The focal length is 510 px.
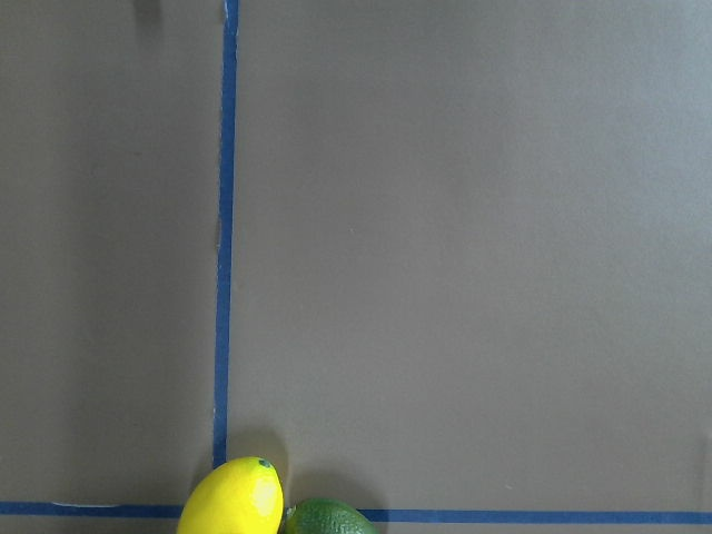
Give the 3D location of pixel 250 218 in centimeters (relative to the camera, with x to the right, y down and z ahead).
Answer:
(-7.6, -3.3, 36.6)

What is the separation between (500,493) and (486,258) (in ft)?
0.58

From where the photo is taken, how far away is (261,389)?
0.38 meters

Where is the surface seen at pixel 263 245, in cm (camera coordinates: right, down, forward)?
(-6.7, -1.4, 36.8)

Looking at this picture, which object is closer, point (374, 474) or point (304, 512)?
point (304, 512)

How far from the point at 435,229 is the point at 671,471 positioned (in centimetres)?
26.0

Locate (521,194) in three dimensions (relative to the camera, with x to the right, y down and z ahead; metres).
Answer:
(0.119, -0.052, 0.373)

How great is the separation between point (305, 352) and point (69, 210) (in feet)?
0.63

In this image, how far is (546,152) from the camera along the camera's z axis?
14.62 inches

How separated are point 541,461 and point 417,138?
257 mm

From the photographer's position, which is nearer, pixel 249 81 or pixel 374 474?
pixel 249 81

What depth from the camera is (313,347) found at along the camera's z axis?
0.37 m

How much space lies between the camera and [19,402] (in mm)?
368

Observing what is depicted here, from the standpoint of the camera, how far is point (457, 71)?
0.36m

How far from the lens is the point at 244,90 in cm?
35.9

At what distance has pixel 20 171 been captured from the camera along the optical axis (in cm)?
35.7

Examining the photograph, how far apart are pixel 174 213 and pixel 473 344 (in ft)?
0.77

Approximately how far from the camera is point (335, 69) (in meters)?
0.36

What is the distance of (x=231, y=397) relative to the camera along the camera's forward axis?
1.228 feet

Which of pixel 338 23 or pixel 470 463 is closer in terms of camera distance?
pixel 338 23

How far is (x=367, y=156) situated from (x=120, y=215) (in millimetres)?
179
